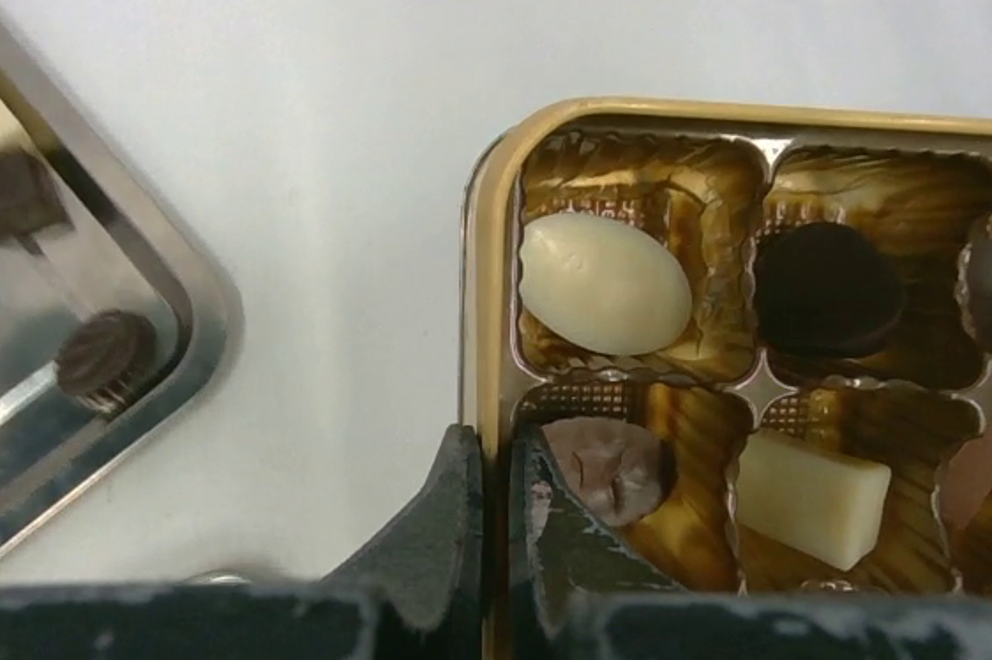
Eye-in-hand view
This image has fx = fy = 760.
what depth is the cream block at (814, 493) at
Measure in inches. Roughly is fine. 6 inches
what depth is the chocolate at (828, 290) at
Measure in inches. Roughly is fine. 7 inches
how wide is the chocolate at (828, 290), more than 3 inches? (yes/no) no
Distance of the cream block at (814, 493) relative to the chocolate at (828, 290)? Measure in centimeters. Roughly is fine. 4 centimeters
